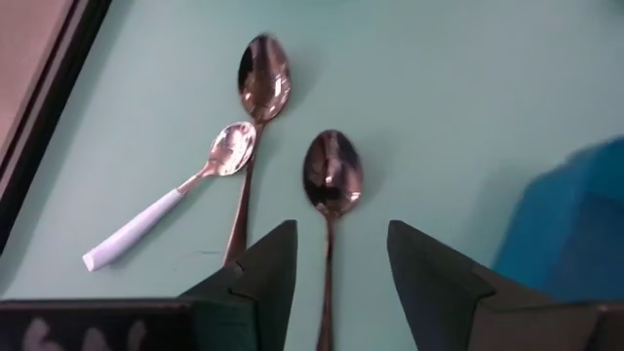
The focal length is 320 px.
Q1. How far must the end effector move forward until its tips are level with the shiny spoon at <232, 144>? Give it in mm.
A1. 125 mm.

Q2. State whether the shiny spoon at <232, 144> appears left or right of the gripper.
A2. Left.

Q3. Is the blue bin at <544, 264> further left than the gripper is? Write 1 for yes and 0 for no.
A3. 0

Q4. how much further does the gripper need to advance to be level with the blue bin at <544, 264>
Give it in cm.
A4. 1.8 cm.

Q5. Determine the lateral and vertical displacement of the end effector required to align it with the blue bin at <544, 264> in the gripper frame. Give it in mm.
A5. Right 89 mm / down 26 mm.

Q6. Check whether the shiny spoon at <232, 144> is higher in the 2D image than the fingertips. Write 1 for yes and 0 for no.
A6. 1.

